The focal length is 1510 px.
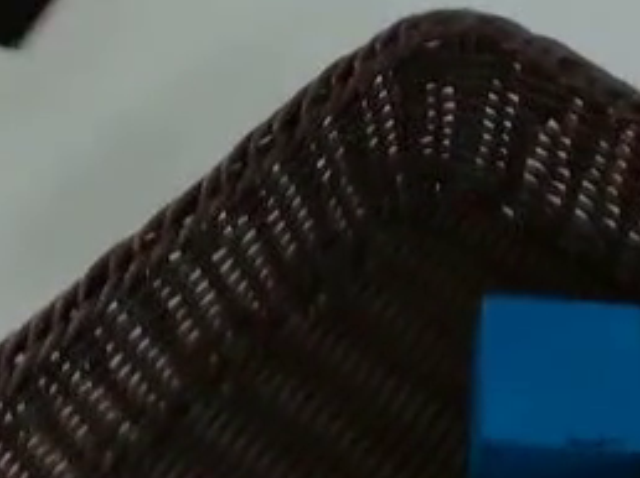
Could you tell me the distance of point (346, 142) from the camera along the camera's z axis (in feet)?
1.746

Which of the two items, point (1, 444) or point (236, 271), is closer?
point (1, 444)

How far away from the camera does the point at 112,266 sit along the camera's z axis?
0.481 m

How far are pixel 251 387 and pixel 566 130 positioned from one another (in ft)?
0.465

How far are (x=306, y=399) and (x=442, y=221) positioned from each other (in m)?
0.089

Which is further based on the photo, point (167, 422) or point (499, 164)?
point (499, 164)

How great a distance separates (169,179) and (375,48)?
0.339ft

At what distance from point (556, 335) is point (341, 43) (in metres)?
0.204

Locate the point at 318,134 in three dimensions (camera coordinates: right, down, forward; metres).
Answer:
(0.000, -0.036, 0.520)

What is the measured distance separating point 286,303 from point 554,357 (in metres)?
0.111

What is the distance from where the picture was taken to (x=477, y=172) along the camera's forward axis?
562mm

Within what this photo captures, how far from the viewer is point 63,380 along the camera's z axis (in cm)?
47.6

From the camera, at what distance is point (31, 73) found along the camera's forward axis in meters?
0.619

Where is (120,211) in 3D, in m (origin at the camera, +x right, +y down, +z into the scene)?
(-0.077, -0.010, 0.577)

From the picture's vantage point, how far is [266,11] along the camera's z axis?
0.637 metres

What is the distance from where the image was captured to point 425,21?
54.1 centimetres

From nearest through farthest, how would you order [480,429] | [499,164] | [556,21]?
[480,429] < [499,164] < [556,21]

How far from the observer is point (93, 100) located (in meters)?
0.609

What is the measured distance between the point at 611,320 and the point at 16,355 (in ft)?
0.599

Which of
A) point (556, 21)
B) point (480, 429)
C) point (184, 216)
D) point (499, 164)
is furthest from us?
point (556, 21)

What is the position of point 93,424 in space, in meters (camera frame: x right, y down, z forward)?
(-0.074, 0.061, 0.492)

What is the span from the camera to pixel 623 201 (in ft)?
1.742

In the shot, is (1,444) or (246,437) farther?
(246,437)
